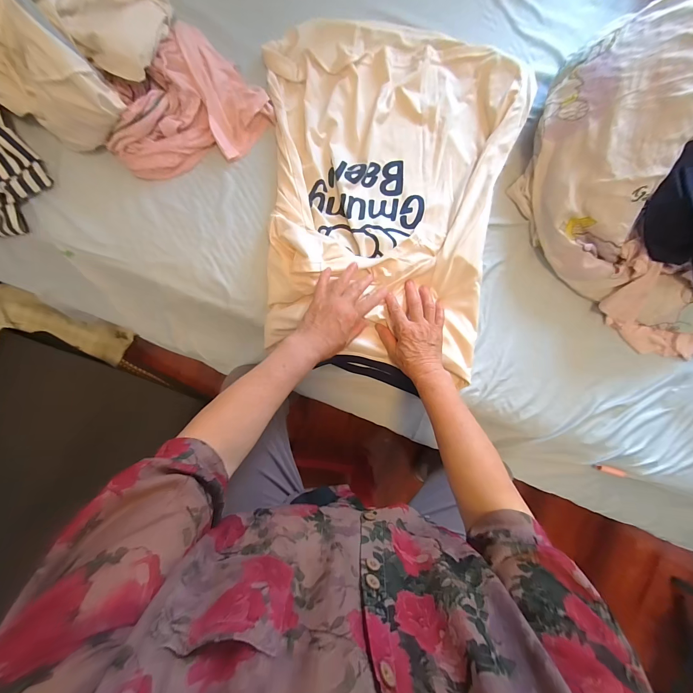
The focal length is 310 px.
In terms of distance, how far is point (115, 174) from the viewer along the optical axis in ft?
1.621

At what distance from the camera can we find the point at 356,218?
516mm

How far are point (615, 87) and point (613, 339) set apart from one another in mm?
384

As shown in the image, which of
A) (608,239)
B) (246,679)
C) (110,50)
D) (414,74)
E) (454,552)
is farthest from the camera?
(414,74)

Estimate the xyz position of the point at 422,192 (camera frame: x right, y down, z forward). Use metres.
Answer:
(0.132, -0.267, 0.542)

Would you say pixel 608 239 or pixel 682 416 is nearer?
pixel 608 239

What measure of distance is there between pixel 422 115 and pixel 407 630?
685 millimetres

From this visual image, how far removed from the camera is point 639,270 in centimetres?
48.4

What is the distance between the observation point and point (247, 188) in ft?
1.707

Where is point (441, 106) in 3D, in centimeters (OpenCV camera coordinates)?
(16.2, -41.0, 53.4)

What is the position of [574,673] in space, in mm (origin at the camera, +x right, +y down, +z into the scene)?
(154, 221, 211)

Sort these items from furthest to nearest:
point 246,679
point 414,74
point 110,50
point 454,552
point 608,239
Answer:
point 414,74 > point 608,239 > point 110,50 > point 454,552 > point 246,679

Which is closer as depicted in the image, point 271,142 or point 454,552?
point 454,552

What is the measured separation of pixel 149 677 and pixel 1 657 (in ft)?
0.237

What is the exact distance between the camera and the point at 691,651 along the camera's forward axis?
106.5 centimetres

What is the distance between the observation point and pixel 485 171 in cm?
52.1

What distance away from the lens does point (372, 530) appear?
31.8 centimetres

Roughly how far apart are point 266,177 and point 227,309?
232mm

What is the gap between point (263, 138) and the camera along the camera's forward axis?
0.519 m

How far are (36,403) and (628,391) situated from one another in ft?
4.529

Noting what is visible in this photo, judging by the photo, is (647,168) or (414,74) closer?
(647,168)

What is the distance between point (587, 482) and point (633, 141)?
2.024 feet

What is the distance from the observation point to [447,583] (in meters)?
0.264
